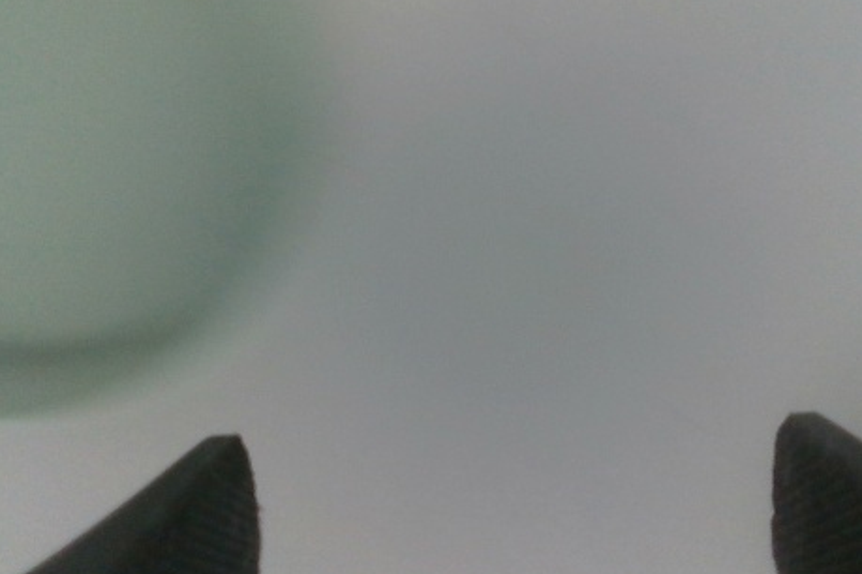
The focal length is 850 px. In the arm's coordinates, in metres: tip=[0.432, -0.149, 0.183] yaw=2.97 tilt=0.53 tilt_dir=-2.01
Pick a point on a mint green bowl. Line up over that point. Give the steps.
Mint green bowl: pixel (62, 177)
Spot straight below the gripper: (442, 443)
Gap right in the image ≈ -0.114 m
Gap up in the image ≈ 0.086 m
Image right, in the arm's axes = (cos(yaw), sin(yaw)) = (cos(2.97), sin(2.97)) = (-0.985, 0.171)
Image up, in the arm's axes = (-sin(yaw), cos(yaw)) = (-0.171, -0.985)
Move = gap right * image right + gap up * image up = -0.114 * (-0.985, 0.171) + 0.086 * (-0.171, -0.985) = (0.098, -0.104) m
New position = tip + move = (0.432, -0.149) + (0.098, -0.104) = (0.530, -0.253) m
Length of the move = sqrt(0.098^2 + (-0.104)^2) = 0.143 m
Lined up before the move (within 0.02 m)? 0.143 >= 0.02, so no
